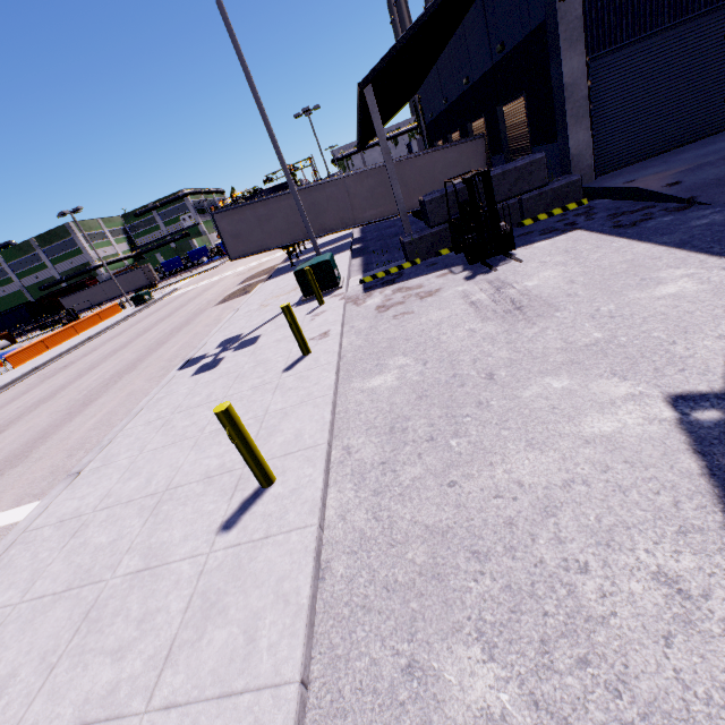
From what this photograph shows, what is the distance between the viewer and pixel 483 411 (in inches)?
179

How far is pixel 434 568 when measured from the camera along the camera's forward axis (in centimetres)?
303

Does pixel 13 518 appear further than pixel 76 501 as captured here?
Yes

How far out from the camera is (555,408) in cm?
416

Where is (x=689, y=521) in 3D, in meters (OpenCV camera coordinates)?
(2.41, 1.17, 2.68)

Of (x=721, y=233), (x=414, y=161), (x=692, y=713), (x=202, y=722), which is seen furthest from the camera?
(x=414, y=161)

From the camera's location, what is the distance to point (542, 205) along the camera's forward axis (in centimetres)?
1187

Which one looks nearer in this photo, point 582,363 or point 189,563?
point 189,563

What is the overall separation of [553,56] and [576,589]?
48.2 feet

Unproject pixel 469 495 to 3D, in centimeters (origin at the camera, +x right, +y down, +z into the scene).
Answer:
(104, 130, 353)

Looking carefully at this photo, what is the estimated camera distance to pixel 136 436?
23.9 feet

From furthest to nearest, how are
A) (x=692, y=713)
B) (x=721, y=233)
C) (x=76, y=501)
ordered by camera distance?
(x=721, y=233), (x=76, y=501), (x=692, y=713)

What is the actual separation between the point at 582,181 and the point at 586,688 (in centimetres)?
1437

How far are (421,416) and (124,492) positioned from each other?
4.68 meters

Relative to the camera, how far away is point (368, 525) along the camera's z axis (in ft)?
11.9

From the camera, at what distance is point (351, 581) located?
3176mm

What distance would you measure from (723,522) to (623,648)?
122cm

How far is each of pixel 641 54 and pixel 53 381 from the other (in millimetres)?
26372

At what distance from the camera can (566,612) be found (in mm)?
2453

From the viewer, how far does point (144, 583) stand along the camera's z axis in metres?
3.79

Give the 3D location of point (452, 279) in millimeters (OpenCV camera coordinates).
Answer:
(2380, -2200, 9578)

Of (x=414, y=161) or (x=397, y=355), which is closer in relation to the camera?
(x=397, y=355)

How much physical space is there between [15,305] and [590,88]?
98.6 meters
